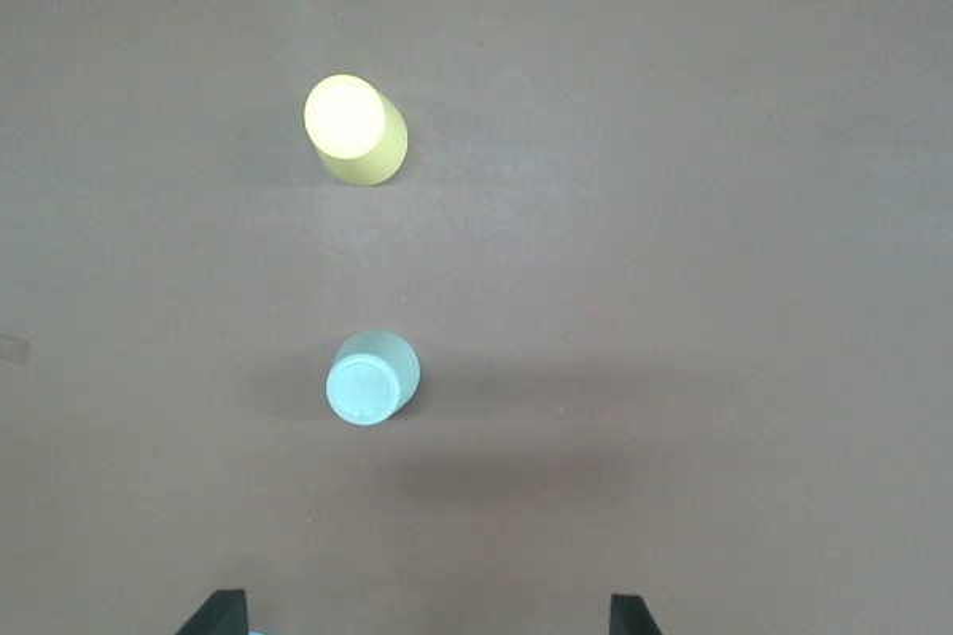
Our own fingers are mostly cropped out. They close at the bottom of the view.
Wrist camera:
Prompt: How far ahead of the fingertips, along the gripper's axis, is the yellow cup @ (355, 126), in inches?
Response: 11.6 in

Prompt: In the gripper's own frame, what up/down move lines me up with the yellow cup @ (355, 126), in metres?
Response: up: 0.209 m

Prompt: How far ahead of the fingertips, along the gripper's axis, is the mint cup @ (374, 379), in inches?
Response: 12.2 in

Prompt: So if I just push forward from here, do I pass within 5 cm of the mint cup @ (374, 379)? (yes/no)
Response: no

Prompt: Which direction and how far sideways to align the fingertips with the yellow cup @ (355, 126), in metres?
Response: left: 0.071 m

